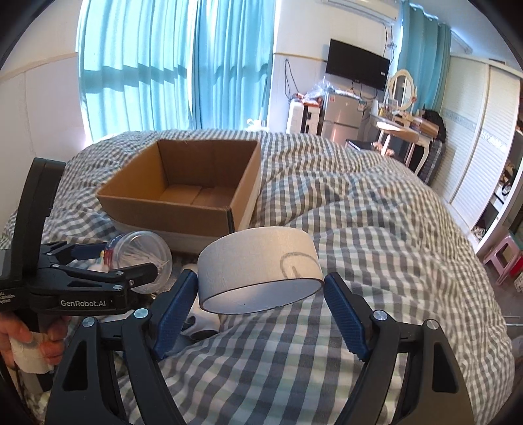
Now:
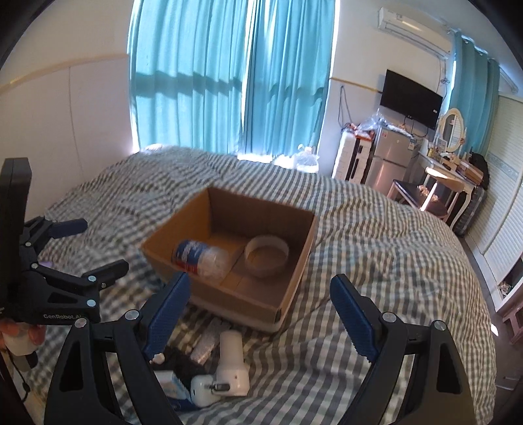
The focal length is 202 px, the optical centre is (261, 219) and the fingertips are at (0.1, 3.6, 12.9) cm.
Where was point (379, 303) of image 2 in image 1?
[340, 217]
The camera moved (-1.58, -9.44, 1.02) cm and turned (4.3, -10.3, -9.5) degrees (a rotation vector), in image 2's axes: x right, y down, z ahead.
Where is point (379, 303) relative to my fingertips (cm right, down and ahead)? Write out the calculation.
Same point in image 1: (340, 217)
Lens distortion: too large to triangulate
Depth ≈ 27.4 cm
Right of the camera ≈ 19.8 cm
Down from the camera ≈ 14.0 cm
From the fingertips = (right, down, depth) - fingertips = (19.8, 14.0, 27.4) - (0.1, 3.6, 12.9) = (19.7, 10.4, 14.5) cm
Between the fingers? no
